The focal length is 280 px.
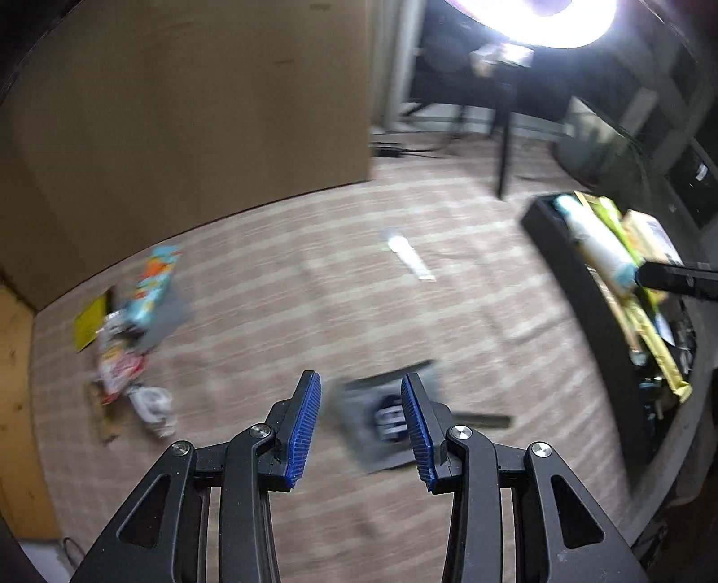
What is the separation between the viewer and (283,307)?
21.2 cm

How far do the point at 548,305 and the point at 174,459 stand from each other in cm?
29.9

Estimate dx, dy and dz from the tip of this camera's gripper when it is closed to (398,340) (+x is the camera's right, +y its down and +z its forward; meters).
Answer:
(0.030, -0.007, 0.076)

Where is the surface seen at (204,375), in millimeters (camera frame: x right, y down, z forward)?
(-117, 55, 183)

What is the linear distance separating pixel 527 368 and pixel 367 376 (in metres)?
0.14

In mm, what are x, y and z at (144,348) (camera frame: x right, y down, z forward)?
(-186, 39, 186)

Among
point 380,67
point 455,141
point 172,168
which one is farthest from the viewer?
point 455,141

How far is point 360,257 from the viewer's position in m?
0.23

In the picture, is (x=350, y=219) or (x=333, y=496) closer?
(x=333, y=496)

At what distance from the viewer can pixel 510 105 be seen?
22.9 cm

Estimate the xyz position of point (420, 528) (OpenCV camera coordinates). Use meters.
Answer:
(0.044, 0.161, 0.147)

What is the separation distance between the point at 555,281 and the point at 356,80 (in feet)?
0.93

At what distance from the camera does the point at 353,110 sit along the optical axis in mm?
216

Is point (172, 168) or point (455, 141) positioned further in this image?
point (455, 141)

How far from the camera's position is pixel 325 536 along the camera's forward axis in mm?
141

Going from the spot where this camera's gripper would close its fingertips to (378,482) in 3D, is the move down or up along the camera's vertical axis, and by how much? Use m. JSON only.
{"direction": "down", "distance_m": 0.089}

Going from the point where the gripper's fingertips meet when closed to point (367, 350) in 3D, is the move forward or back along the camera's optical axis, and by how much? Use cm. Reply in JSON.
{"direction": "forward", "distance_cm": 7.1}

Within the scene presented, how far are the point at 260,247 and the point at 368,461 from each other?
0.643ft

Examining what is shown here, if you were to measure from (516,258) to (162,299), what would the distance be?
34.4 cm

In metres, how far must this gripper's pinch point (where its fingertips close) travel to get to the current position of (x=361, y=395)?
0.06

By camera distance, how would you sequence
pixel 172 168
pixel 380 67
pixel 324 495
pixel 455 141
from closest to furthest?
pixel 324 495 → pixel 172 168 → pixel 380 67 → pixel 455 141

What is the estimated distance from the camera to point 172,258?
225 mm

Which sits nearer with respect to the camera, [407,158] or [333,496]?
[333,496]

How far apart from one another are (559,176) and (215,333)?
521 mm

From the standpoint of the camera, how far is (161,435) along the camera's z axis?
15.8 cm

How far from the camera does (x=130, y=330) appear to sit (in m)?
0.19

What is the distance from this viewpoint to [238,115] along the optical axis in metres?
0.19
